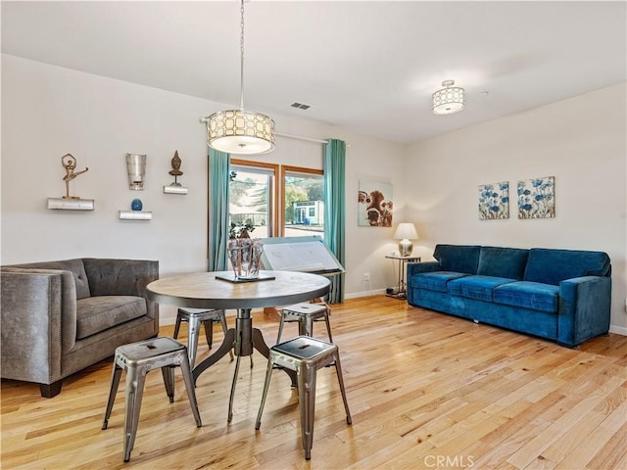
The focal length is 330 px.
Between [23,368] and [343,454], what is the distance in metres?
2.13

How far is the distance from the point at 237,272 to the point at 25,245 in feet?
7.69

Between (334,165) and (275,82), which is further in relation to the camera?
(334,165)

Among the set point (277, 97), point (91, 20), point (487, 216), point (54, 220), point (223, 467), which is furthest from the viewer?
point (487, 216)

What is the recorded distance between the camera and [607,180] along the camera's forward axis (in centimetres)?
364

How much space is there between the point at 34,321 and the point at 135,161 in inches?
77.5

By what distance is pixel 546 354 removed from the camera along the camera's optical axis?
295 cm

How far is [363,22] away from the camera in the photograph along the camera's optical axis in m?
2.50

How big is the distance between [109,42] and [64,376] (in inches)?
104

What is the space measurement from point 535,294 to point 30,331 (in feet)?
13.7

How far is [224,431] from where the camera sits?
1.82m

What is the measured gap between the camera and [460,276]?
4.33 metres

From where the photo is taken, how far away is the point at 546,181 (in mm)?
4133

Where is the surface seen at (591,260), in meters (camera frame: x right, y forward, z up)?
(2.89, 3.47, -0.27)

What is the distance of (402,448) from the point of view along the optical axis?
1674mm

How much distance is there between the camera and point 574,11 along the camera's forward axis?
2.36 metres

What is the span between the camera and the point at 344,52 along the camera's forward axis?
116 inches

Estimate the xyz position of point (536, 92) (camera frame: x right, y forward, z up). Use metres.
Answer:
(2.51, 3.76, 1.60)

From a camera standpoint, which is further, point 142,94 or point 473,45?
point 142,94

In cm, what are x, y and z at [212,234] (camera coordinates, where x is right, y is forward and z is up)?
(-123, 406, 1)

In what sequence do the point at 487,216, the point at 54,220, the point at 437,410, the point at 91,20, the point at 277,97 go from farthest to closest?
the point at 487,216 → the point at 277,97 → the point at 54,220 → the point at 91,20 → the point at 437,410

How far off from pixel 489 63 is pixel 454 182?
2.35 m

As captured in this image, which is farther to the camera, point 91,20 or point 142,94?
point 142,94
